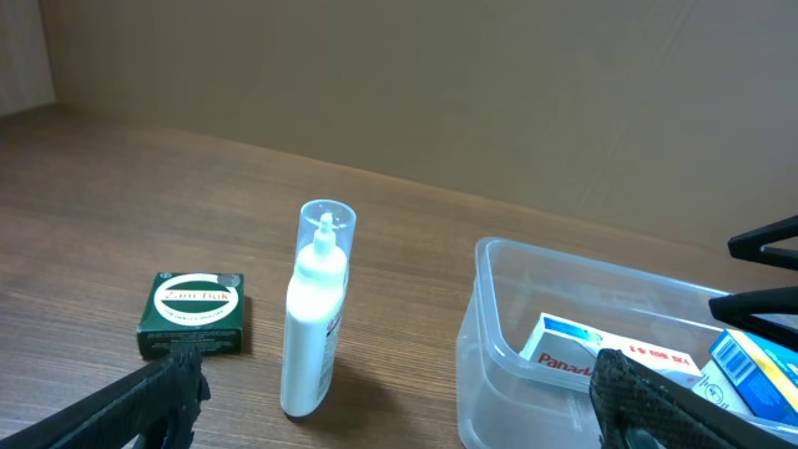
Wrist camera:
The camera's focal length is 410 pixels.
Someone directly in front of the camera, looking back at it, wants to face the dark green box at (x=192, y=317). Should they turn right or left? Right.
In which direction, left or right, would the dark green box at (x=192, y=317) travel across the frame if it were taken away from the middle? Left.
